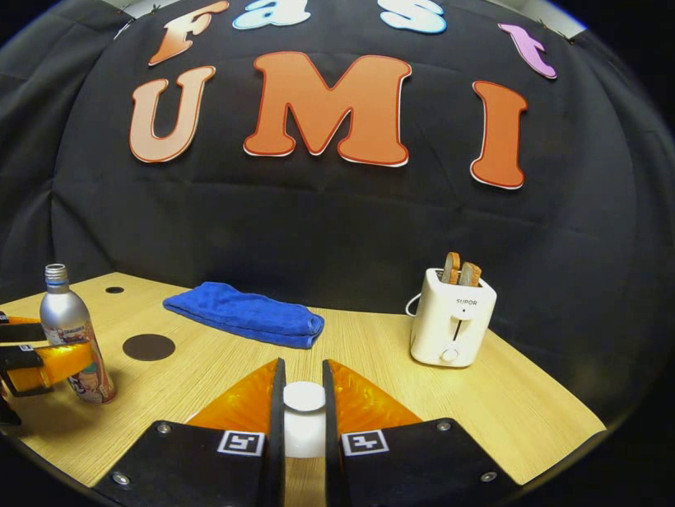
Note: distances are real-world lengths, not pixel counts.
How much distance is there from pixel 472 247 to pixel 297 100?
1.875ft

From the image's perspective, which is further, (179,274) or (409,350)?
(179,274)

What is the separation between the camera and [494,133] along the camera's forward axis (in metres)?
0.479

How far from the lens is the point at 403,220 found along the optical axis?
0.585m

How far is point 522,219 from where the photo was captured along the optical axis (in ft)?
1.762

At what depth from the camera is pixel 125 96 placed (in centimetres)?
50.0

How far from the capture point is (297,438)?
8.3 cm

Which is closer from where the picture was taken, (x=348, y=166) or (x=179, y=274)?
(x=348, y=166)

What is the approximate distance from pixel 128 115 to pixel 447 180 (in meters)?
0.951

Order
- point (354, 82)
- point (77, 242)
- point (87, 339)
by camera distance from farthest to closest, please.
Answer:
1. point (77, 242)
2. point (354, 82)
3. point (87, 339)

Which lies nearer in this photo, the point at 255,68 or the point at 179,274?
the point at 255,68

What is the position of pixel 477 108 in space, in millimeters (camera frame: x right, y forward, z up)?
(349, 469, 377)

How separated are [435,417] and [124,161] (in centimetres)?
101.6

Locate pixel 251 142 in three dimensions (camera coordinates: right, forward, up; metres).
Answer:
(-0.196, 0.548, 0.299)

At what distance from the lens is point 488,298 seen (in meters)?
0.383

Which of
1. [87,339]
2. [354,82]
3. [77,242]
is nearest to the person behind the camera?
[87,339]

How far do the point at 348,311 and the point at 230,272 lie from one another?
13.06 inches

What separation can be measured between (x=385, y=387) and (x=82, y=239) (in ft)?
3.458

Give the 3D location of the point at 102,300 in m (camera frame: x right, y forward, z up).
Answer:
(-0.586, 0.459, -0.145)

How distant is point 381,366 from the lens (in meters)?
0.433

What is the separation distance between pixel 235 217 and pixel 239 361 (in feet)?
1.280

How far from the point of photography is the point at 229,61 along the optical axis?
0.481 meters

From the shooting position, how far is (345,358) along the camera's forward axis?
452mm
